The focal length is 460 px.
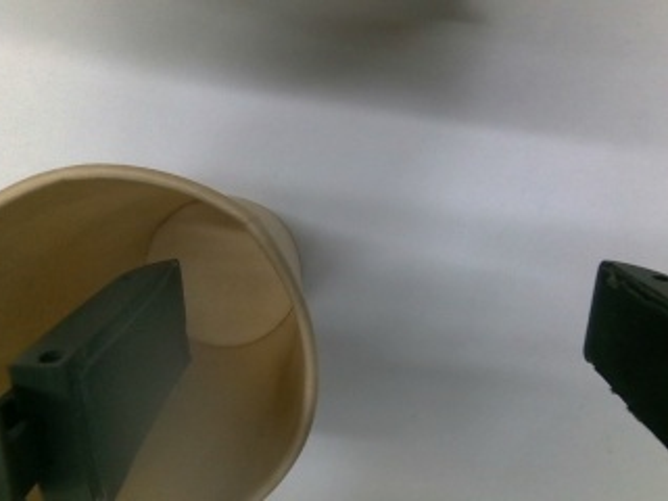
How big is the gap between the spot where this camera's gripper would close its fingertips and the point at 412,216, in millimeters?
52

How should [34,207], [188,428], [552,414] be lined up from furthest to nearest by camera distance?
1. [552,414]
2. [188,428]
3. [34,207]

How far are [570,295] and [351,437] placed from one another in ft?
0.320

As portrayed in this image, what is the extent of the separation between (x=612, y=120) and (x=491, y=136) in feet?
0.137

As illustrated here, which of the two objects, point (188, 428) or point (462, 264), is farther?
point (462, 264)

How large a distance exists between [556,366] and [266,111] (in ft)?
0.459

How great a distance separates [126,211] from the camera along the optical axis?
0.411ft

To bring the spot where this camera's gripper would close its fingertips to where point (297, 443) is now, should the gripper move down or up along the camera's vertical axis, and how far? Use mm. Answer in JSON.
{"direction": "down", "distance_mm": 29}

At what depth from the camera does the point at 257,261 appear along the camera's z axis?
0.522ft

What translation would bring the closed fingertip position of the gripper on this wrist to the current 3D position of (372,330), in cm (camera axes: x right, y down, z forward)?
(0.3, 2.3, 5.3)

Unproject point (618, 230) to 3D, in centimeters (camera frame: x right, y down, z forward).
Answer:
(10.1, -0.7, 15.8)

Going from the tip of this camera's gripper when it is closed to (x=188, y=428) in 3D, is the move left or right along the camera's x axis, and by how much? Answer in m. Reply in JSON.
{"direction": "left", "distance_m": 0.049}

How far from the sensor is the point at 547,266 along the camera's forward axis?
16.1cm

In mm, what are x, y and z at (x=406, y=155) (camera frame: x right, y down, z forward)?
(25, -32, 154)

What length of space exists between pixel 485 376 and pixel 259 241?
0.410 feet

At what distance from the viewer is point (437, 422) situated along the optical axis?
6.79 inches

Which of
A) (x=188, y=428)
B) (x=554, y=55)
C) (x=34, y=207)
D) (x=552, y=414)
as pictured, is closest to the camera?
(x=34, y=207)

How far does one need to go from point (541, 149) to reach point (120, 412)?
14.6cm

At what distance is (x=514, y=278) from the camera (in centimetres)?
16.2

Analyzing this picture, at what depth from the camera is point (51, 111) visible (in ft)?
0.501

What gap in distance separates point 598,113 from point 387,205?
0.255ft

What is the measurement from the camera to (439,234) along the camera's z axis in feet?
0.521

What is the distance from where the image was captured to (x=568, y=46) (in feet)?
0.483

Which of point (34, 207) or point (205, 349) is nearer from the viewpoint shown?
point (34, 207)

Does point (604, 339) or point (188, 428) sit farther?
point (188, 428)

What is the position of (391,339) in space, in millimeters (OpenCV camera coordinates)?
(21, 33, 166)

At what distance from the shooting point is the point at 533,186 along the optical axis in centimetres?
15.5
